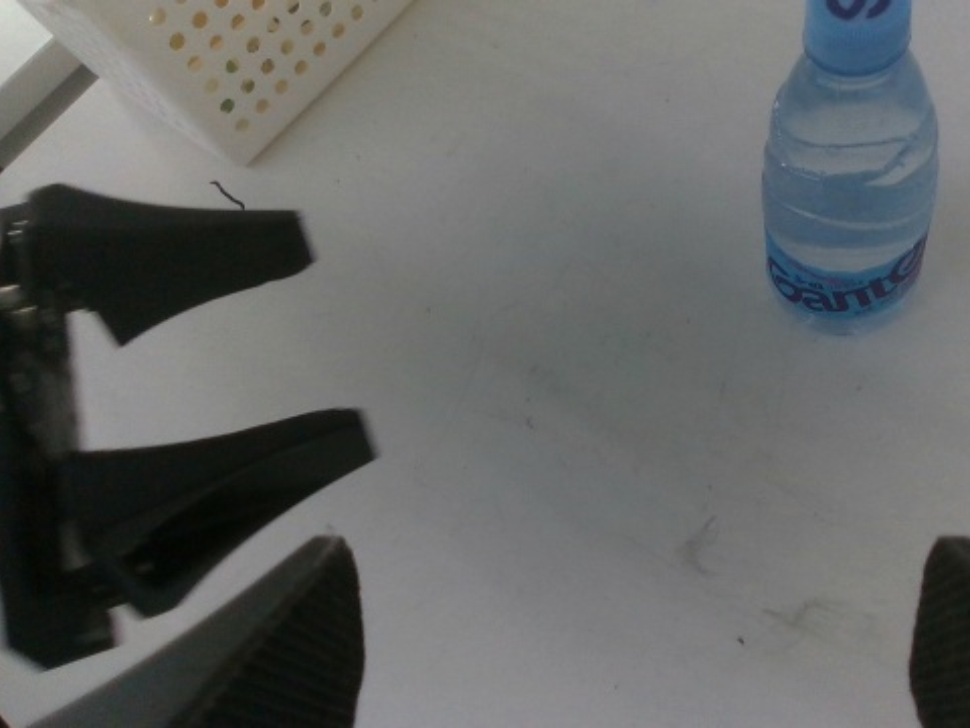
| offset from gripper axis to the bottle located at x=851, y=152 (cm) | 7.9 right; 3.1 up |
